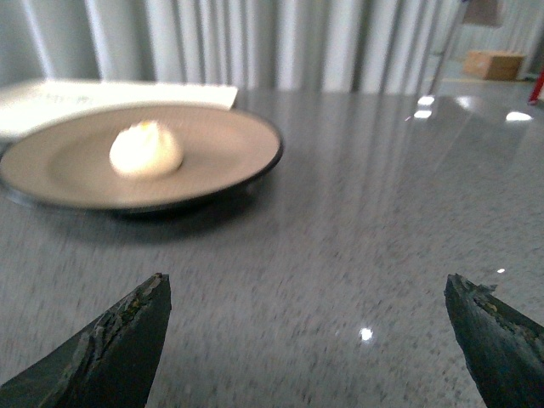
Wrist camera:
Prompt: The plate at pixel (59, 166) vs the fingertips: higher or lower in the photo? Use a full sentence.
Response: The plate at pixel (59, 166) is higher in the photo.

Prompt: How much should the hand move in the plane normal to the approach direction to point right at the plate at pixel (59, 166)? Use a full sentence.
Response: It's 18.8 centimeters left and 4.2 centimeters down in the gripper's frame.

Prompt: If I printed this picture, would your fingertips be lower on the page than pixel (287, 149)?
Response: Yes.

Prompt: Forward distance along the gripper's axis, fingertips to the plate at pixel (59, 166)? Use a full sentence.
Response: For the fingertips to be even with the plate at pixel (59, 166), the arm must advance 18.6 centimeters.

